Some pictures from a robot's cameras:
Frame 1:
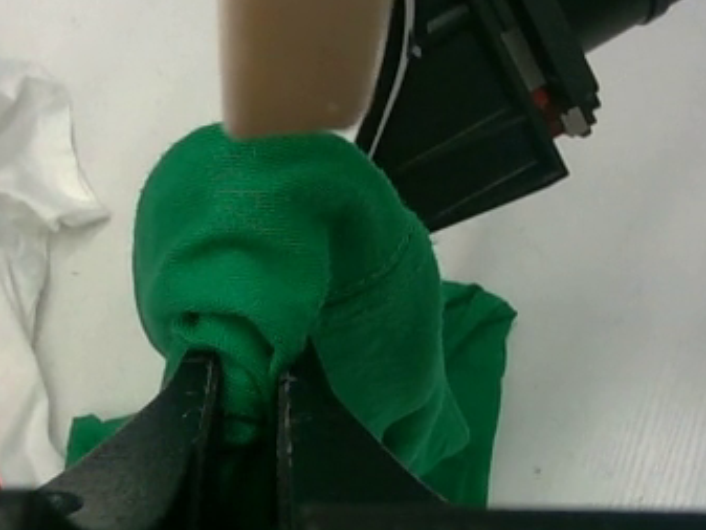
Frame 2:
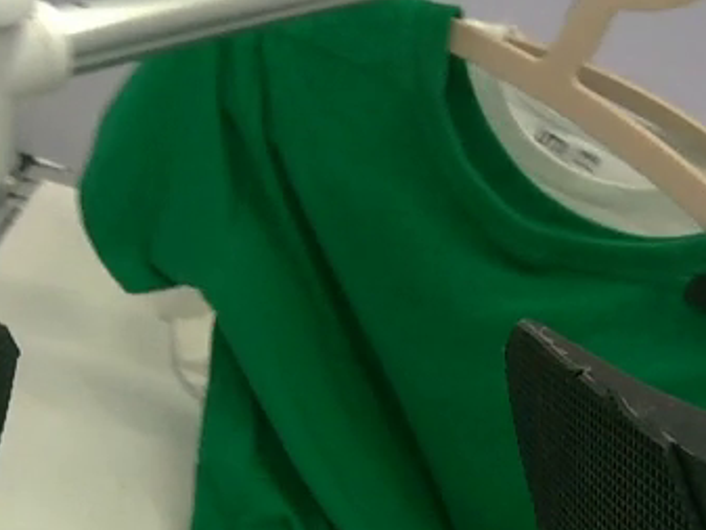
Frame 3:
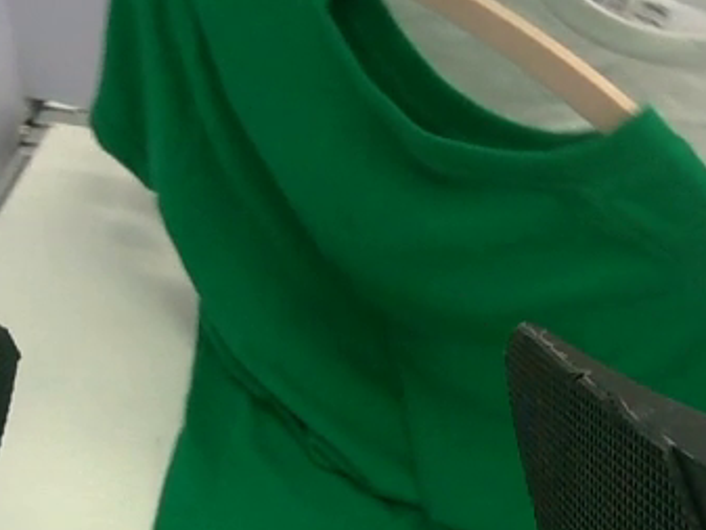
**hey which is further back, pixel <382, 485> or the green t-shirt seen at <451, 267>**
Pixel <382, 485>.

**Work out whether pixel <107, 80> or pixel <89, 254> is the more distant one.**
Pixel <89, 254>.

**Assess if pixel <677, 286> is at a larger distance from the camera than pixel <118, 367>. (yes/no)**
No.

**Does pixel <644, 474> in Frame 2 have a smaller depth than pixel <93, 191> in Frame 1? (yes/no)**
Yes.

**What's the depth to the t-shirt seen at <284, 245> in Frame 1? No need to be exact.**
124 mm.

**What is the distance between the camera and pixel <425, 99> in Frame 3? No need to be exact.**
367 mm.

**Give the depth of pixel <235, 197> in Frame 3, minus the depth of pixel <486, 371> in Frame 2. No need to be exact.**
73 mm.

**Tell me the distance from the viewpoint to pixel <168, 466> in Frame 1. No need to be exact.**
89 mm.

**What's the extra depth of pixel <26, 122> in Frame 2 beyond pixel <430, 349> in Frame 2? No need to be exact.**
360 mm.

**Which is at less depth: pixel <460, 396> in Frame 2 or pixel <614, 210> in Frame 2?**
Pixel <460, 396> in Frame 2.

